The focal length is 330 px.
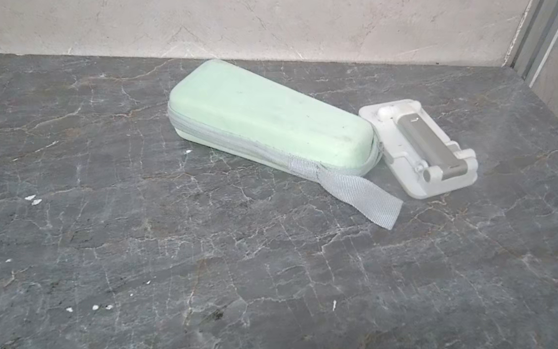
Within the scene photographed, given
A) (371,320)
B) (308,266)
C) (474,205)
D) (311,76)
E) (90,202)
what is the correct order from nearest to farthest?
(371,320)
(308,266)
(474,205)
(90,202)
(311,76)

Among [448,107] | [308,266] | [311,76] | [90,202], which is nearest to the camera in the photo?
[308,266]

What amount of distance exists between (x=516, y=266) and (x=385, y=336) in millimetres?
104

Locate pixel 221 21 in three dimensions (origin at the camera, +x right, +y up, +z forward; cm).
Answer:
(-6.4, 17.0, 42.3)

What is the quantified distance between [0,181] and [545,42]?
0.575 meters

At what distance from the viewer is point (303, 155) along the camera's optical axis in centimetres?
24.8

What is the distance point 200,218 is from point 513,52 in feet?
1.488

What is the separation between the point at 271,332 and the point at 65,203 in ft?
0.568

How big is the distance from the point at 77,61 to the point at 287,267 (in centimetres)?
33.8

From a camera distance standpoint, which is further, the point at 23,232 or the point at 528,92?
the point at 528,92

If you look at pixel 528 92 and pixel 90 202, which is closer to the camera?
pixel 90 202

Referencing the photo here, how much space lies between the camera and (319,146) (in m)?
0.244

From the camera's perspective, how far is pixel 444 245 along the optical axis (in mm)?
210

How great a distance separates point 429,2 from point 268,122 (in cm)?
28.7

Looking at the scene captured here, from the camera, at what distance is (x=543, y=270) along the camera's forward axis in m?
0.192

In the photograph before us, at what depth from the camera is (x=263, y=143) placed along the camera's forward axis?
0.846ft

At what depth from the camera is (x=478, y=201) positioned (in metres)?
0.234

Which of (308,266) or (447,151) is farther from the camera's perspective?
(447,151)

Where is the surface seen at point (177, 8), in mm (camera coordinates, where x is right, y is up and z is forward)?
(-113, 179, 419)

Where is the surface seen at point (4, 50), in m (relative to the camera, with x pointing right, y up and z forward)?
(-0.317, 0.136, 0.458)

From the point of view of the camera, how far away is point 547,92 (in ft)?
1.277

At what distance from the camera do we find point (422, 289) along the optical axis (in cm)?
19.0

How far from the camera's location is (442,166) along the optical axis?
23.8 cm
